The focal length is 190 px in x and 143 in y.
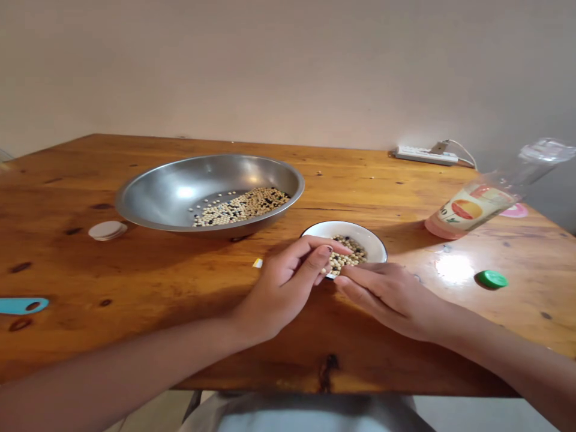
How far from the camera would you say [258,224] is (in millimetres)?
324

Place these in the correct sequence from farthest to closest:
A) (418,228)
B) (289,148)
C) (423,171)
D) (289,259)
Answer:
(289,148) → (423,171) → (418,228) → (289,259)

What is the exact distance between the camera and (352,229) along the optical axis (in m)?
0.27

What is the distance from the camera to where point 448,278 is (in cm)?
24.1

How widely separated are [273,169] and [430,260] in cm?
31.8

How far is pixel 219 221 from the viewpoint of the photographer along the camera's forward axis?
0.33 m

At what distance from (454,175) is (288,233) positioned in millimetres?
507

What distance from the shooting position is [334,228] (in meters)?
0.27

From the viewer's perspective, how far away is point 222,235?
30.5 centimetres

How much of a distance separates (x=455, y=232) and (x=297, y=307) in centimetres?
30.1

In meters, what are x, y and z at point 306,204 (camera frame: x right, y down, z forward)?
(0.037, -0.031, 0.367)

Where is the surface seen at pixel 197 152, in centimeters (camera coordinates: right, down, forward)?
(-25.3, -24.0, 56.1)

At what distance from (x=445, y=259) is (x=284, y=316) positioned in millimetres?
267

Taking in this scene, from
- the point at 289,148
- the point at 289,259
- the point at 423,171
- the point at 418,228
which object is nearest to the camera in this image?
the point at 289,259

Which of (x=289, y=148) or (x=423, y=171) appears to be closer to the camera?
(x=423, y=171)

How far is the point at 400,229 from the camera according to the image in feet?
1.02

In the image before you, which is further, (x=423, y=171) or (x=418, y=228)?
(x=423, y=171)

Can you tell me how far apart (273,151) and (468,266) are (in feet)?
1.87

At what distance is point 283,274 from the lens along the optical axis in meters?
0.16

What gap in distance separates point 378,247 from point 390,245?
0.200ft

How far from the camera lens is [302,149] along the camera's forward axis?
0.60 metres

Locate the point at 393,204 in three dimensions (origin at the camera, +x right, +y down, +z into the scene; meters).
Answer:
(0.219, -0.032, 0.371)

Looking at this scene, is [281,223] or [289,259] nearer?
[289,259]
